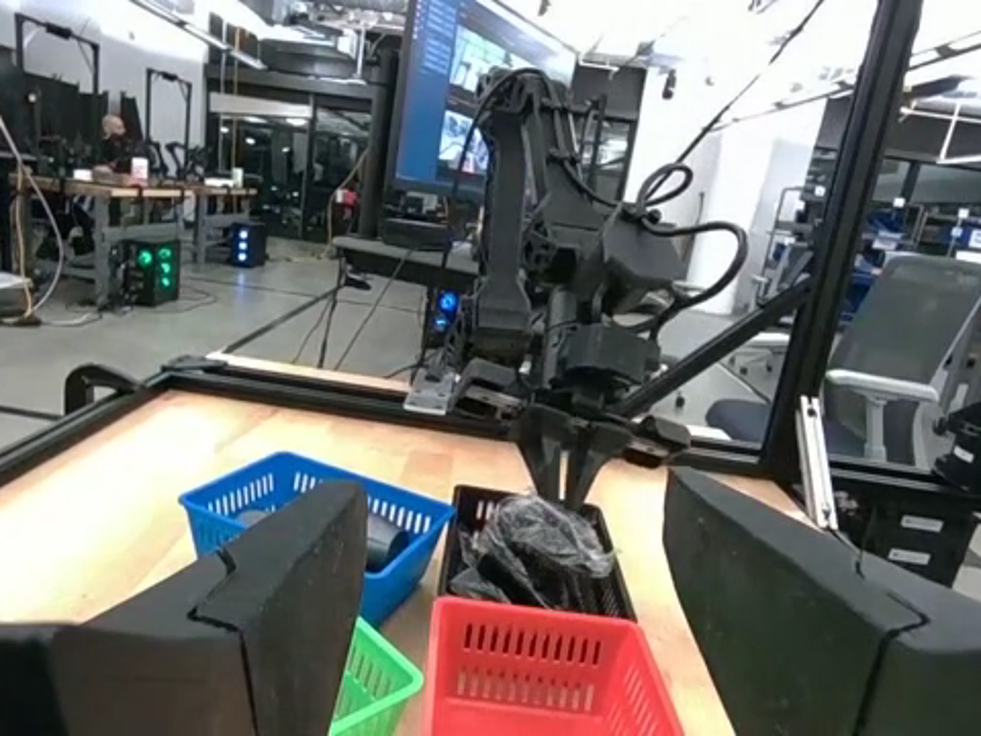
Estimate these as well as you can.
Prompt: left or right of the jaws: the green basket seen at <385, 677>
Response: From what I can see, left.

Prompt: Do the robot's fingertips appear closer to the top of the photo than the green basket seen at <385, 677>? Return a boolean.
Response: True.

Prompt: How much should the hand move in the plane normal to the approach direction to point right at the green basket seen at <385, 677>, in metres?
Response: Go 0.042m to the left and 0.183m down.

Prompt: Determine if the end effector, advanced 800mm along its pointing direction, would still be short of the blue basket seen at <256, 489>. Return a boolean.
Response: False

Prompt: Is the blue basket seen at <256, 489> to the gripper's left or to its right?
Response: I'm going with left.

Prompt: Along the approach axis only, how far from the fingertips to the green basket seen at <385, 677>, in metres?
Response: 0.145m in the pointing direction.

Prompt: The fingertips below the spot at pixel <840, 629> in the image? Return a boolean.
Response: False.

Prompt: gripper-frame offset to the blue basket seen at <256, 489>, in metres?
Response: Move the gripper 0.157m to the left, 0.194m down and 0.337m forward.

